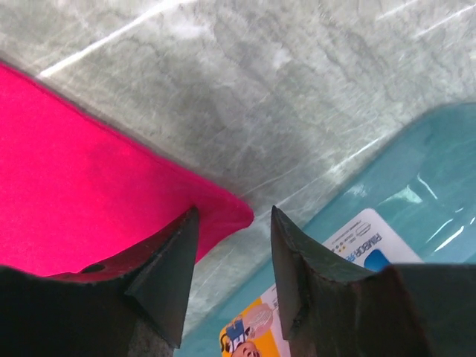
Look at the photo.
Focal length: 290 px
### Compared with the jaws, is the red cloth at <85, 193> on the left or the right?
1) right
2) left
2

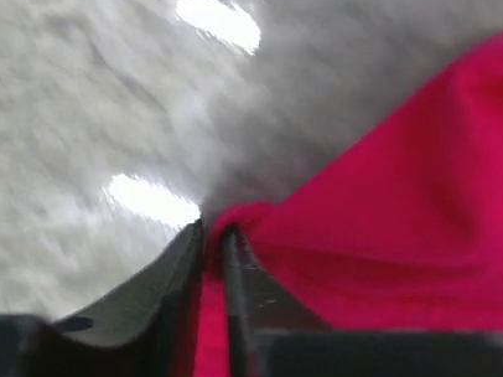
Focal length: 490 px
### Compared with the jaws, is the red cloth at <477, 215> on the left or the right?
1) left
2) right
2

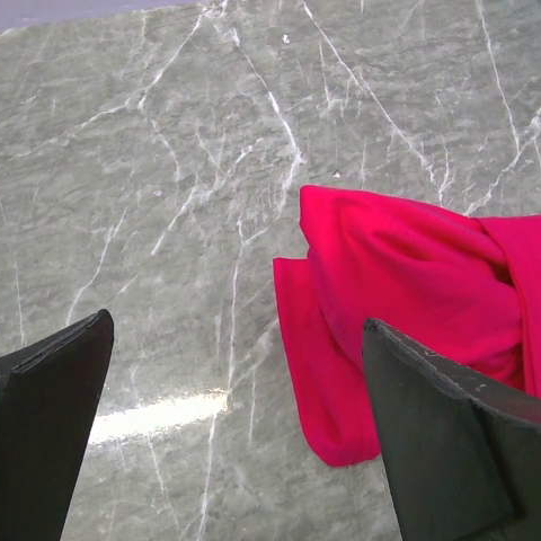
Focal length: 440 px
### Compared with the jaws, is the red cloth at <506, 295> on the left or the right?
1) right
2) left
1

